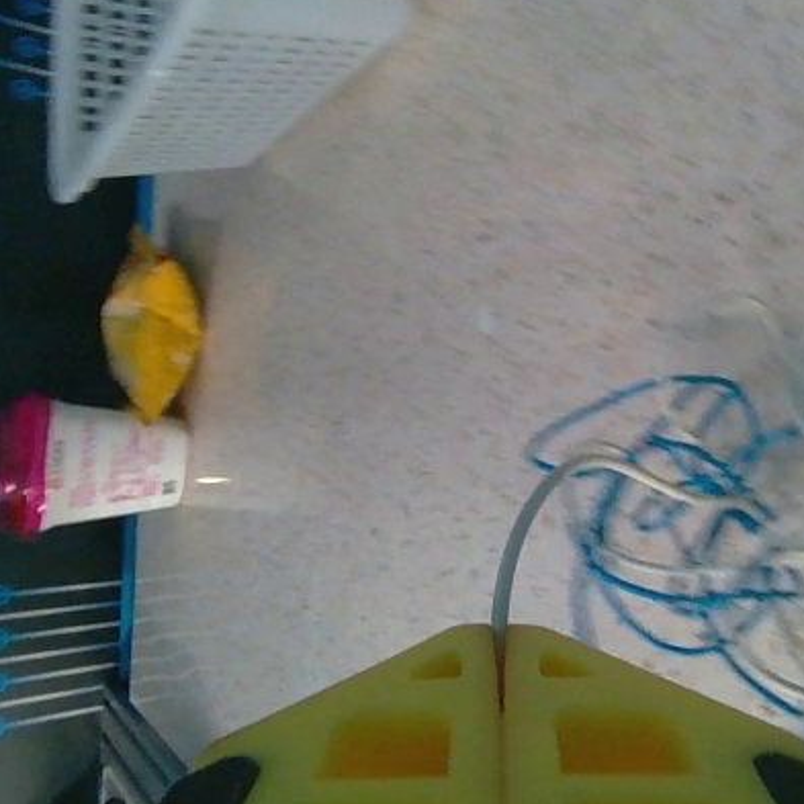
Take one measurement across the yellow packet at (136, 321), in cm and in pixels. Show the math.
True size ≈ 7.3 cm
Endpoints: (103, 309), (199, 346)
Apparent size = √((199 - 103)² + (346 - 309)²) = 103 px
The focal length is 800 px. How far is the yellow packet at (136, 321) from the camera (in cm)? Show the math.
Depth = focal length × true size / apparent size = 800 × 7.3 / 103 = 56.7 cm
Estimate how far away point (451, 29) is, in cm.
33.0
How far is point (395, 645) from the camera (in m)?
0.340
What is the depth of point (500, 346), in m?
0.294
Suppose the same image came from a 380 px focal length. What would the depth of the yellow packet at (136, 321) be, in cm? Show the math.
Depth = focal length × true size / apparent size = 380 × 7.3 / 103 = 26.9 cm
